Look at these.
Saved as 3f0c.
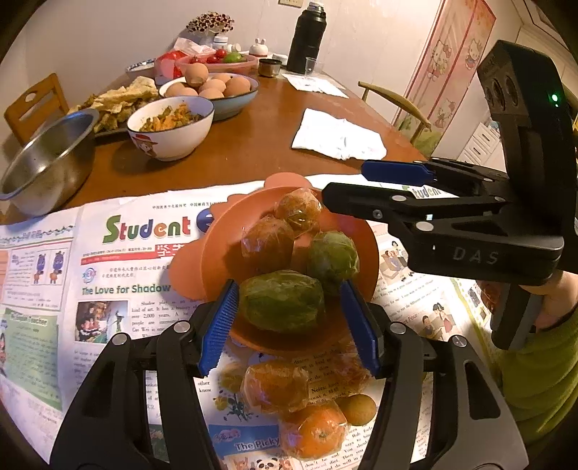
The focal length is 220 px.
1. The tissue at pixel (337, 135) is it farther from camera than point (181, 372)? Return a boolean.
true
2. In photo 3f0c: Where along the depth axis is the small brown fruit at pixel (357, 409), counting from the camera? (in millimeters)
approximately 106 millimeters
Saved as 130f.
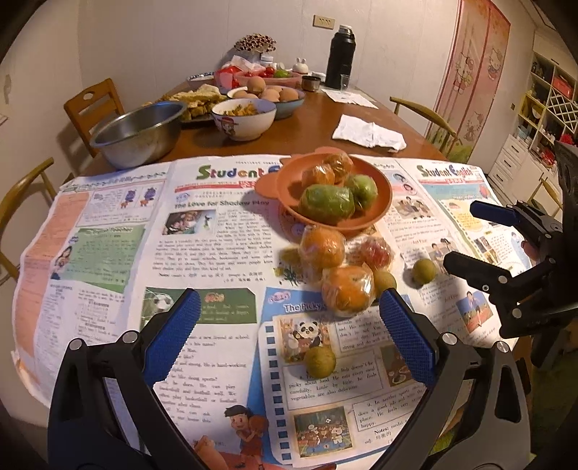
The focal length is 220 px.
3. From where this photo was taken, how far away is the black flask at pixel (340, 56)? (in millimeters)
approximately 662 millimeters
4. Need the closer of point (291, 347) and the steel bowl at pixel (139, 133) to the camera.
point (291, 347)
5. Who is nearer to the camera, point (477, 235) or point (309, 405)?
point (309, 405)
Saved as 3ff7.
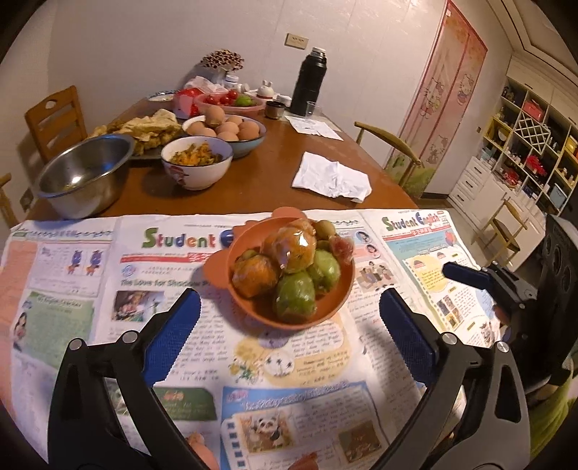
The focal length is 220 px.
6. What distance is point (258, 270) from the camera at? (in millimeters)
approximately 198 millimeters
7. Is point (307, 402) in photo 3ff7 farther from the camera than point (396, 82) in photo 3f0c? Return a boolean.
false
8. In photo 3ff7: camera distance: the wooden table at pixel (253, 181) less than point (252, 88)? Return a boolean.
true
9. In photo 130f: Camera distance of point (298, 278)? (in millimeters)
approximately 196 millimeters
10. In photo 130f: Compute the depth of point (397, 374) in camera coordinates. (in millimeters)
approximately 137 millimeters
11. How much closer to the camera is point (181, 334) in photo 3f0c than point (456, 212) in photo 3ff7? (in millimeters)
2346 millimeters
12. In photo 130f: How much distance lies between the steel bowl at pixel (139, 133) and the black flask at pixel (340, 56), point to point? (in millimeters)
approximately 807 millimeters
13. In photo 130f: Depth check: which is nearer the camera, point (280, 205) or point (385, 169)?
point (280, 205)
